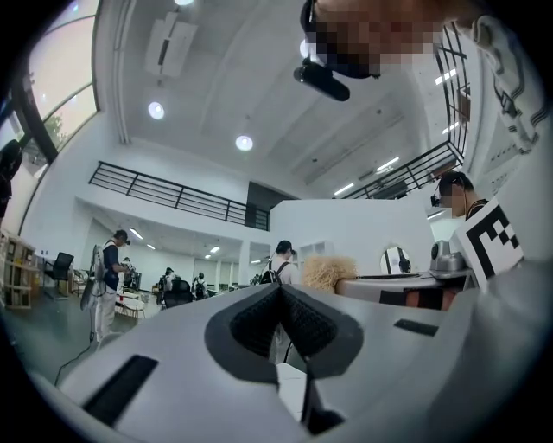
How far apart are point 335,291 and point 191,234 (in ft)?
13.094

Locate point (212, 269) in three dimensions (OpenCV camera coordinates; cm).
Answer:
(-273.8, 207.0, 488.5)

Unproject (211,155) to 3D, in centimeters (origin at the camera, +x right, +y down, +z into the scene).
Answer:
(-232.5, -224.1, 398.0)

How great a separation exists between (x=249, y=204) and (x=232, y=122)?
288.8 centimetres

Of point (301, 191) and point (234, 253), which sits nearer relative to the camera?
point (234, 253)

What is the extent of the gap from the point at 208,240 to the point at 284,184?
12.609 ft

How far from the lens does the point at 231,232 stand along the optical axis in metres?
3.706

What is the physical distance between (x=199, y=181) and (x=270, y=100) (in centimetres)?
331.3

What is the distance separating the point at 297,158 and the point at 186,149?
4292 millimetres

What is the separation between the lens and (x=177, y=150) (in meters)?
3.400

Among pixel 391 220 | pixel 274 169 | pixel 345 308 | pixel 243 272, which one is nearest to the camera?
pixel 345 308

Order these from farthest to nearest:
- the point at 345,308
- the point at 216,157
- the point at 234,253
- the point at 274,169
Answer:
the point at 274,169, the point at 234,253, the point at 216,157, the point at 345,308

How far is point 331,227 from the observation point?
2599 millimetres

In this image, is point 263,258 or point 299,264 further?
point 263,258

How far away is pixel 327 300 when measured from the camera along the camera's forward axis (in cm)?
7.3

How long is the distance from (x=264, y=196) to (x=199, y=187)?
2413mm

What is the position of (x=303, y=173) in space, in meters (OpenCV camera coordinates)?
(1.241, -2.248, 6.072)

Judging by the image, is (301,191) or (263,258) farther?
(301,191)

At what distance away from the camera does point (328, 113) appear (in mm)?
3518

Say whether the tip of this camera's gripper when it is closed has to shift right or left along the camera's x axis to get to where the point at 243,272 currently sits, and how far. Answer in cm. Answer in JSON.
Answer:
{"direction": "left", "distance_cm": 99.5}

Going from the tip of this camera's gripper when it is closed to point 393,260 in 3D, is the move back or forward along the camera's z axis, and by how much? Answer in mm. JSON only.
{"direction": "forward", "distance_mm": 1423}

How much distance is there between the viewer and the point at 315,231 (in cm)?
289.8

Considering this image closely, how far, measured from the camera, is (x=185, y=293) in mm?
1393

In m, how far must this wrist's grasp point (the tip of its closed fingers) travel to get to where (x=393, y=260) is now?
2.307

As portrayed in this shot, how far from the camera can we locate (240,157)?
472.1 cm

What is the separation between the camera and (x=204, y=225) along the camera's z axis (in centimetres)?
328.1

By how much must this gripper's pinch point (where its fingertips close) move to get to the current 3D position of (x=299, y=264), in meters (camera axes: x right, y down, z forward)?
(0.471, 0.956, 2.725)
